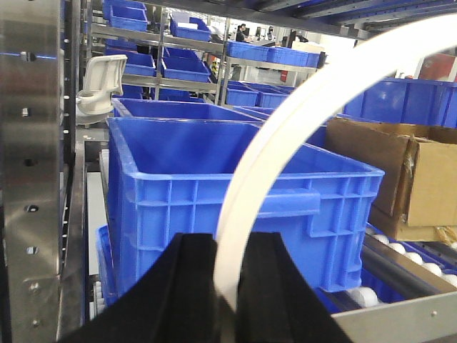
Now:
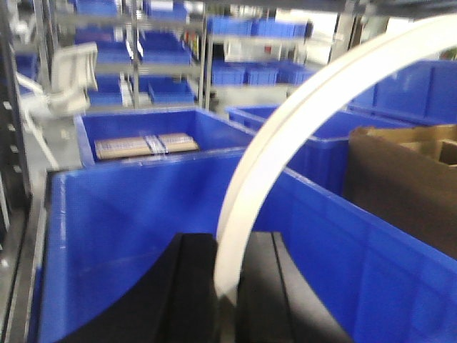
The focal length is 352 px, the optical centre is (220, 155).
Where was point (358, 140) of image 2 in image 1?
[333, 125]
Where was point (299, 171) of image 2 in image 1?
hidden
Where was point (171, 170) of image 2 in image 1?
[186, 127]
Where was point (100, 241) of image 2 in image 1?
hidden
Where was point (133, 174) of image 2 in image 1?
[159, 126]
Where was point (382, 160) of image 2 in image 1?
[348, 137]
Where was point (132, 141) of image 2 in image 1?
hidden
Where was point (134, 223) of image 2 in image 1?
[156, 164]
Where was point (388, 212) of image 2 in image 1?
hidden
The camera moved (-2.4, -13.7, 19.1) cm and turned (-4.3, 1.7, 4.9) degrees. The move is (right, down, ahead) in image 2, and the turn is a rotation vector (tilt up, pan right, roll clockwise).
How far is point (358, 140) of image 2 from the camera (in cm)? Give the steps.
Match in image 1: (333, 125)
Lens distortion: small
Without the rotation = (333, 125) rotated by (4.3, -1.7, -4.9) degrees = (319, 89)
Disparity in y = 89 - 140 = -51 px
Pixels from centre = 89 - 155 = -66 px
Depth = (focal length * move down - pixels from centre * move ahead) / disparity = (352 * (-13.7) - (-66) * 19.1) / (-51) = (-4822.4 - (-1260.6)) / (-51) = -3561.8 / (-51) = 69.8 cm
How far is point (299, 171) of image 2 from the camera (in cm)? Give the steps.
Match in image 1: hidden, so can't triangulate
Depth by eye ~ 77.9 cm
